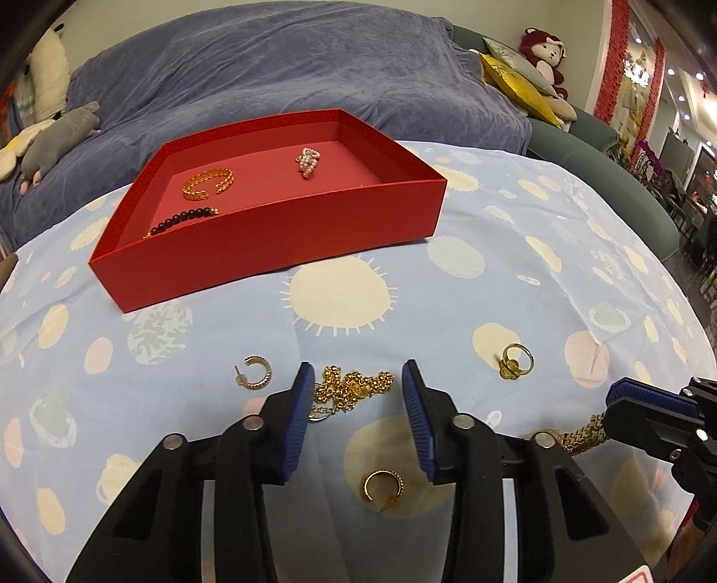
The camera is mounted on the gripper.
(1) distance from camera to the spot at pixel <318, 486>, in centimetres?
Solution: 9.9 centimetres
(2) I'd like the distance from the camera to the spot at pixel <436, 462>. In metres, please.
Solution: 0.066 metres
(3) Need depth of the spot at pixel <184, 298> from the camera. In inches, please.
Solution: 6.1 inches
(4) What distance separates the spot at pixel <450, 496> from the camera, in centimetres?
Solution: 9.8 centimetres
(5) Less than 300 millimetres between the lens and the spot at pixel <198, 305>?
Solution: Yes
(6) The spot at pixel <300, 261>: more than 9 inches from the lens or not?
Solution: No
